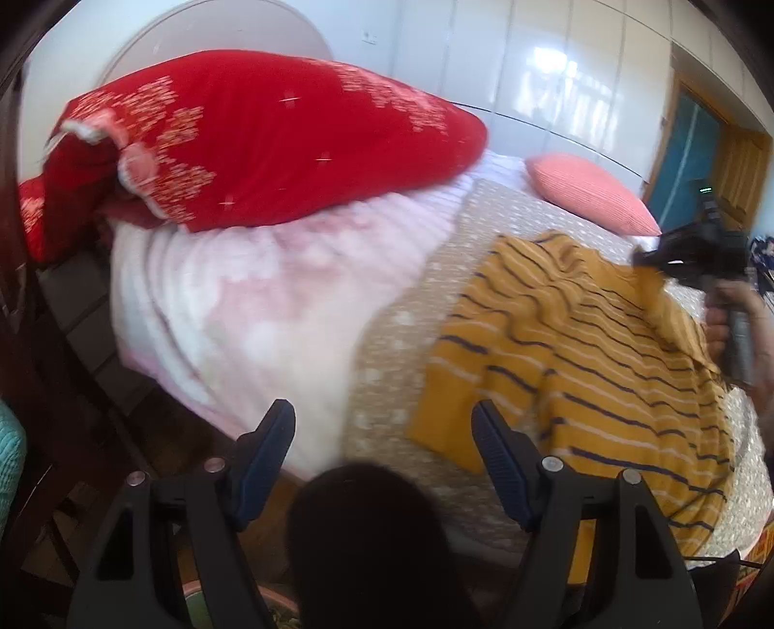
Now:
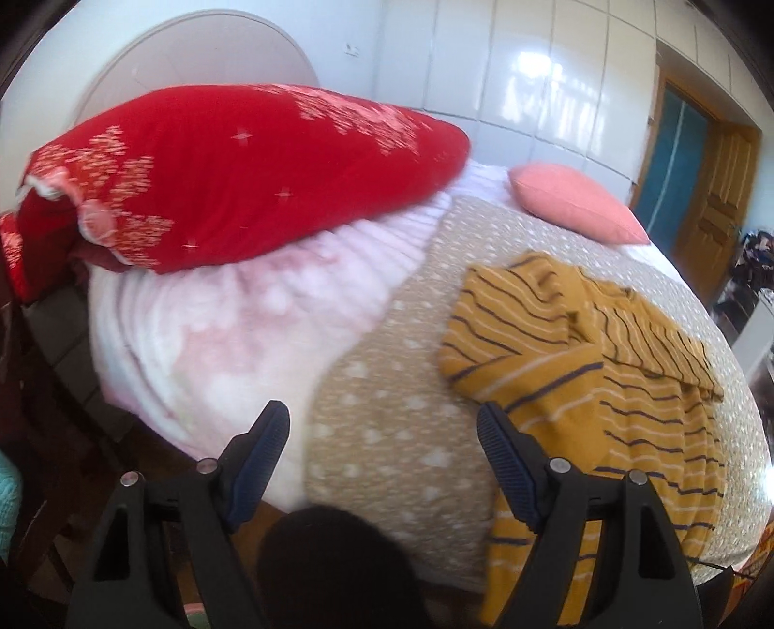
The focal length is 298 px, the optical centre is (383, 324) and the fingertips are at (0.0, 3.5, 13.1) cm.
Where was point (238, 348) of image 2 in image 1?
[281, 297]
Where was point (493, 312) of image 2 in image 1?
[520, 278]
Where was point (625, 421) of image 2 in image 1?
[645, 385]
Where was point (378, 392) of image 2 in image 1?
[424, 339]
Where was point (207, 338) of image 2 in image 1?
[246, 287]
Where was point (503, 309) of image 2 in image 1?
[529, 275]
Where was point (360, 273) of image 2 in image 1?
[396, 238]
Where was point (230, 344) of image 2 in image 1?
[272, 293]
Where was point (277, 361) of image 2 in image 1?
[323, 309]
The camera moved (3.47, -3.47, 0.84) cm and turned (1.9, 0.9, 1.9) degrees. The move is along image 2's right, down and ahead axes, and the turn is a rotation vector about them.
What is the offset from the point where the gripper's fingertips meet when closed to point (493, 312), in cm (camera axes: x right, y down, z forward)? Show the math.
Match in image 1: (520, 278)
Lens distortion: too large to triangulate
Depth ≈ 30.2 cm
Right of the camera ≈ 11.8 cm
Down from the camera ≈ -1.2 cm
Offset = (right, down, depth) - fingertips = (11.8, -1.2, 30.2) - (0.0, 3.5, 13.1) = (11.8, -4.7, 17.1) cm
Would closing now pinch that exact spot? no
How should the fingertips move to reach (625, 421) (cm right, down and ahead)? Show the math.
Match in image 1: (645, 385)
Lens distortion: too large to triangulate
Depth ≈ 21.1 cm
Right of the camera ≈ 24.1 cm
Down from the camera ≈ 9.7 cm
Offset = (right, down, depth) - fingertips = (24.1, 9.7, 21.1) - (0.0, 3.5, 13.1) = (24.1, 6.2, 8.0) cm
Would closing now pinch that exact spot? no
